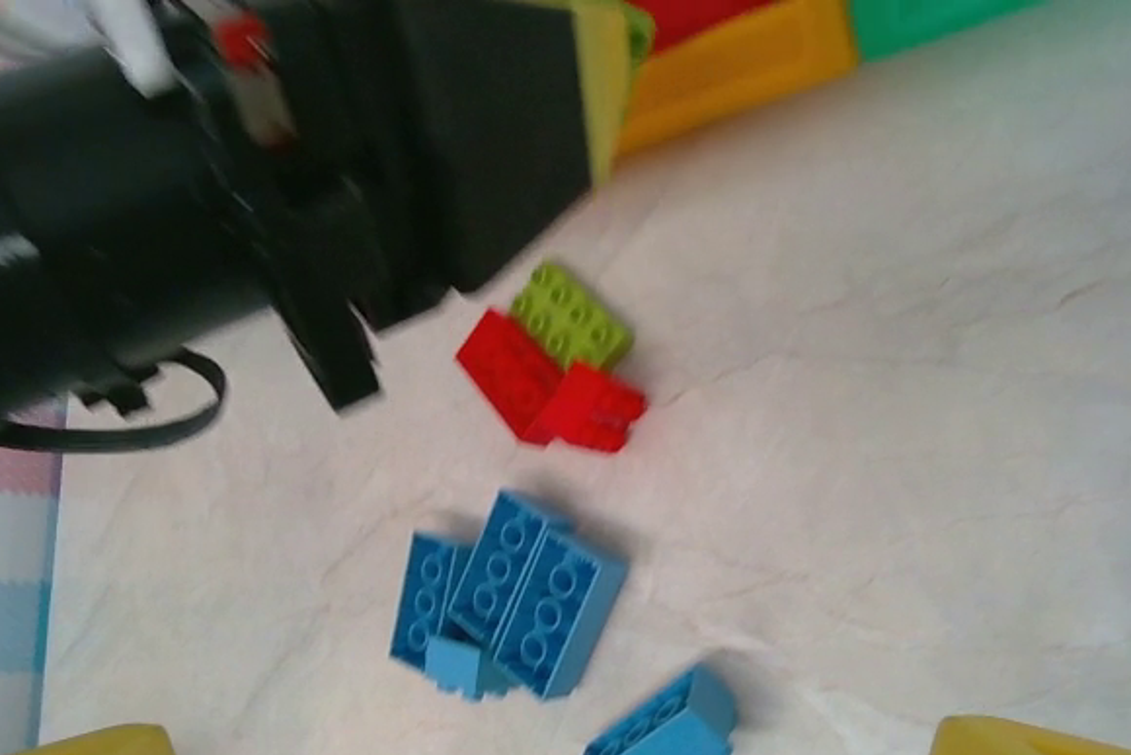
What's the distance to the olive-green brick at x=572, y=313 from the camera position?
0.340 m

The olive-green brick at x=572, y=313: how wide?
0.033 m

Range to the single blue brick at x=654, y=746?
0.266 m

